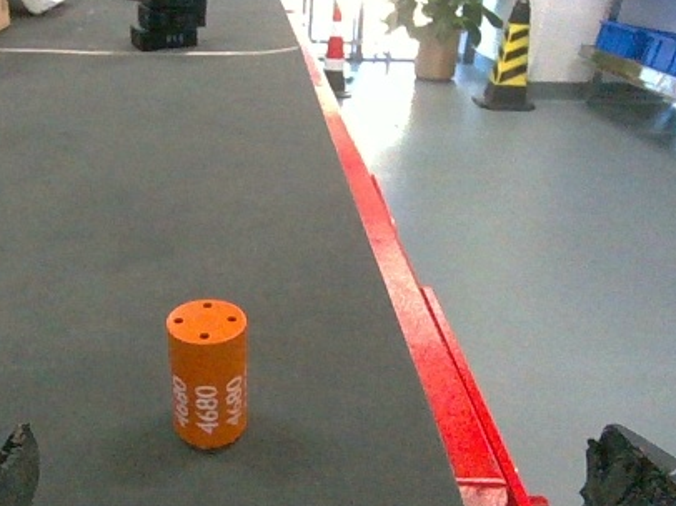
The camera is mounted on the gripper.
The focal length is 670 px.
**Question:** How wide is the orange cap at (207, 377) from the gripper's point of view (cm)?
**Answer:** roughly 4.2 cm

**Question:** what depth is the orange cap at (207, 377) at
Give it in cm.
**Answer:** Depth: 36.1 cm.

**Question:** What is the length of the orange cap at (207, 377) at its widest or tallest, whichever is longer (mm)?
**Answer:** Best guess, 88 mm.

